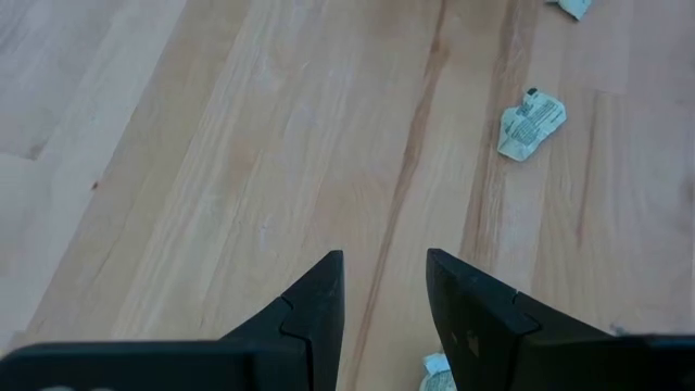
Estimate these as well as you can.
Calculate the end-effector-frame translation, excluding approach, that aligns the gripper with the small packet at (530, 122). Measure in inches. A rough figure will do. 4in right / 1in up
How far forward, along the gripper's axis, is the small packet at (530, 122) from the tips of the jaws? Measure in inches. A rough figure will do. 5in
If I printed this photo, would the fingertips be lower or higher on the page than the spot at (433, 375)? higher
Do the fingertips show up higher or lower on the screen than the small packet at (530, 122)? lower
